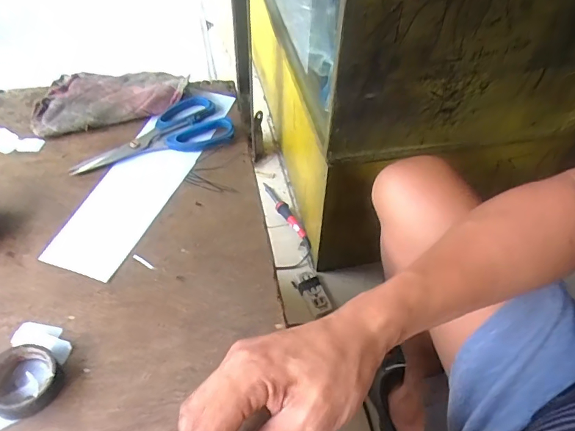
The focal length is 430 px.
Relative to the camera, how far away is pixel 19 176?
45.1 cm

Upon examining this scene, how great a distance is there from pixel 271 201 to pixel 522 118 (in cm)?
59.5

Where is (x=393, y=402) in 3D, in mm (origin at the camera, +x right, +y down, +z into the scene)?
(166, 293, 672)

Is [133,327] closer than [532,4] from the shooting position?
Yes

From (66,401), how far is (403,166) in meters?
0.388

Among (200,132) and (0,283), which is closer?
(0,283)

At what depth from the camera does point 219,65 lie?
1.623m

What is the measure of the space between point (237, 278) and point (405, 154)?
445 millimetres

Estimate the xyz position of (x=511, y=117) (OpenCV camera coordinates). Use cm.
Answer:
(36.6, -16.0, 70.1)

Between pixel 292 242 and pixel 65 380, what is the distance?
2.370 ft

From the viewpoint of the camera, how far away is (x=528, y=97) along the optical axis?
0.680 meters

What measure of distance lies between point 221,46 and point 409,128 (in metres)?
1.220

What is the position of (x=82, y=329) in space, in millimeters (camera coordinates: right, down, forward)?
(-162, 91, 340)

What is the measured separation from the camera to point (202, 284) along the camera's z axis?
375 millimetres

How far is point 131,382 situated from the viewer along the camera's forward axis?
1.033ft

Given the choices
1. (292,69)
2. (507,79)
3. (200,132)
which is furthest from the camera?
(292,69)

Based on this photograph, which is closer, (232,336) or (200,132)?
(232,336)

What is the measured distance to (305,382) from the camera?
23.8 cm

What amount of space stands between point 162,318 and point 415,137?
511 mm

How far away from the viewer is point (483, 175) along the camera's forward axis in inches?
32.83

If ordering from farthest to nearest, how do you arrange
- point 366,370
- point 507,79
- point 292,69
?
point 292,69 → point 507,79 → point 366,370

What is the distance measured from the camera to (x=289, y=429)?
23.1 centimetres

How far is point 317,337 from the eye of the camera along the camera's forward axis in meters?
0.257
